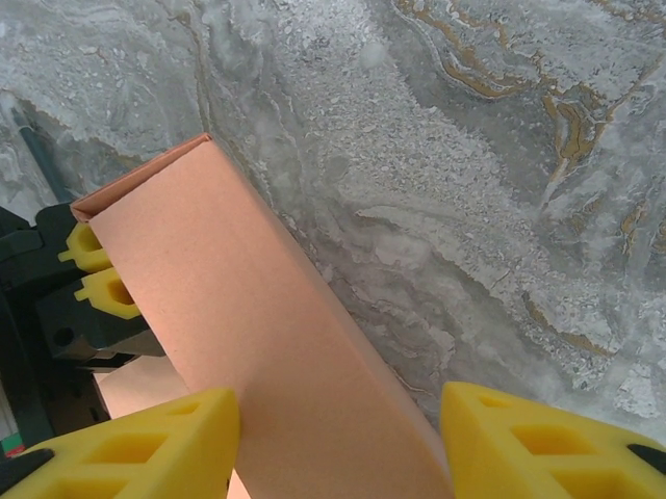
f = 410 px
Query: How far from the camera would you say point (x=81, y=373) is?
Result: 14.8 centimetres
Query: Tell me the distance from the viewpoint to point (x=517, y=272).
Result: 17.0 centimetres
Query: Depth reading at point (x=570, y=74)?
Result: 16.3 centimetres
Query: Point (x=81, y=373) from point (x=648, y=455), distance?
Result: 16.6 centimetres
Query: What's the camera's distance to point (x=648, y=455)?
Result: 6.0 centimetres
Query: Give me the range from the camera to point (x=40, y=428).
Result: 11.9 centimetres
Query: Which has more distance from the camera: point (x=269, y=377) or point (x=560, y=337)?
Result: Point (x=560, y=337)
